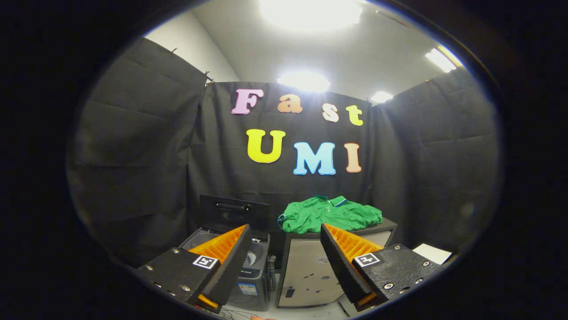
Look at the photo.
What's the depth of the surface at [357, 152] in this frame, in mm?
Close to 1247 mm.
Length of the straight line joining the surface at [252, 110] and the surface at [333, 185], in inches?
41.4 in or so.
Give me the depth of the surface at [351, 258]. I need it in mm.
The camera is 74 mm from the surface at [351, 258].
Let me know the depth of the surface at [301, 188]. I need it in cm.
Approximately 117.9 cm.
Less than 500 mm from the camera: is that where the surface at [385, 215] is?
no
